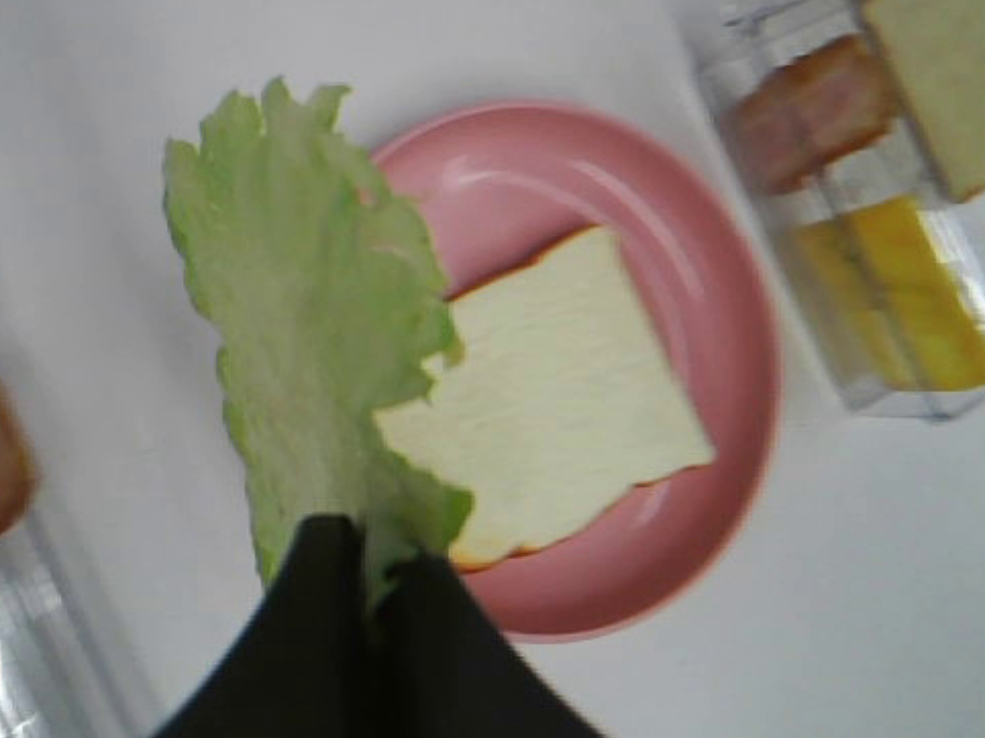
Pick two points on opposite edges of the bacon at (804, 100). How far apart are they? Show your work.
Actual size ~ 4.2 cm
Opposite edges: (784, 67), (838, 156)
Size in the image = sqrt((838 - 784)**2 + (156 - 67)**2) = 104 px
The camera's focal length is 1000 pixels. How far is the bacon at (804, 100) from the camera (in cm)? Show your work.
Distance = focal length * actual size / size in the image = 1000 * 4.2 / 104 = 40.4 cm
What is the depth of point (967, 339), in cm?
38.5
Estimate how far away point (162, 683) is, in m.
0.365
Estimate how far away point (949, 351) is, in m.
0.393
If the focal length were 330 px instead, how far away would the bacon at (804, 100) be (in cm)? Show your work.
Distance = focal length * actual size / size in the image = 330 * 4.2 / 104 = 13.3 cm
